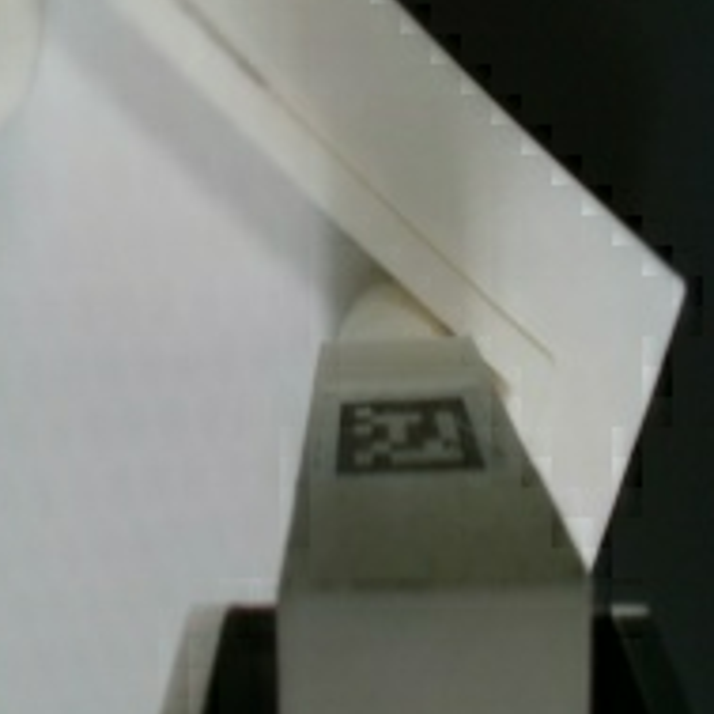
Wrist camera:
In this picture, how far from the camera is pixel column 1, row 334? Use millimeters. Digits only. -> 154
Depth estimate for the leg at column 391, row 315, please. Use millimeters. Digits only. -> 136
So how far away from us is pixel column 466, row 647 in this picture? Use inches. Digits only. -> 2.4
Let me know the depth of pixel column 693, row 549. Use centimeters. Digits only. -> 15.9
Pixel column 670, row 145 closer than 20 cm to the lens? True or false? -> true
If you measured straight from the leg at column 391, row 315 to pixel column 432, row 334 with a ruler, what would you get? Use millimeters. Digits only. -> 12
